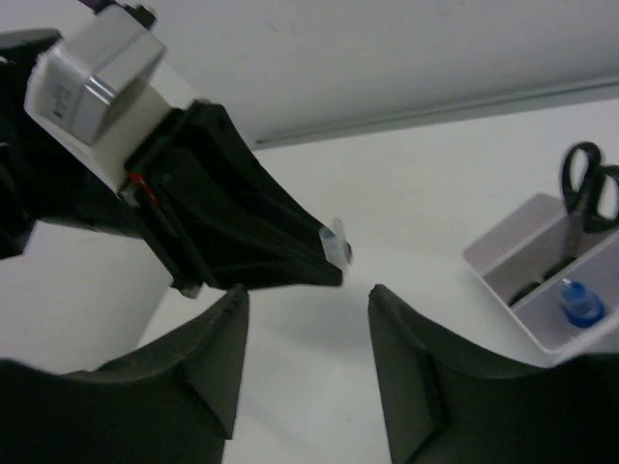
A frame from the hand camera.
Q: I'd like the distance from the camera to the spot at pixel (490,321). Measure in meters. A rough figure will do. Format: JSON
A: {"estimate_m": 0.38}
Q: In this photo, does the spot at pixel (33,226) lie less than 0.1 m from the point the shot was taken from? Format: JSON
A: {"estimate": false}
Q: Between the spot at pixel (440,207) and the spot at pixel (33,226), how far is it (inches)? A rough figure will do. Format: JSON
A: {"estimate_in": 17}
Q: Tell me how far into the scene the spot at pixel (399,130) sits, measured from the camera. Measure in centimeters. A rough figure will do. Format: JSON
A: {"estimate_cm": 62}
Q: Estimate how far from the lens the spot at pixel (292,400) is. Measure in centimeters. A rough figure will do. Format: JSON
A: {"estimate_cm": 48}
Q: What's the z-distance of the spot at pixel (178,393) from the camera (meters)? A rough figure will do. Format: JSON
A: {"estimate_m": 0.07}
